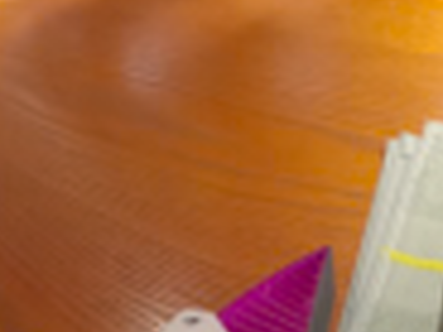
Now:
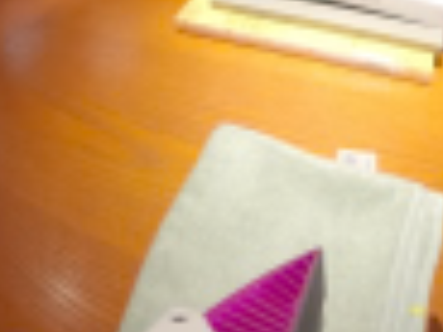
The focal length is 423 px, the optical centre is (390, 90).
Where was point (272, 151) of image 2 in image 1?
out of view
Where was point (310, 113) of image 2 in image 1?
out of view
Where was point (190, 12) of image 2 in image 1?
out of view
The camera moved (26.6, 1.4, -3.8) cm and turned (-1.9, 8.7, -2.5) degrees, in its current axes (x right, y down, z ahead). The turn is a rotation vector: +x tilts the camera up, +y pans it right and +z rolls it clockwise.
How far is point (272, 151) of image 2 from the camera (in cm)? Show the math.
Same point in image 1: out of view, so can't triangulate
Depth ≈ 30.9 cm
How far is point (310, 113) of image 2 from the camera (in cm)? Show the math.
Same point in image 1: out of view, so can't triangulate
Depth ≈ 36.2 cm
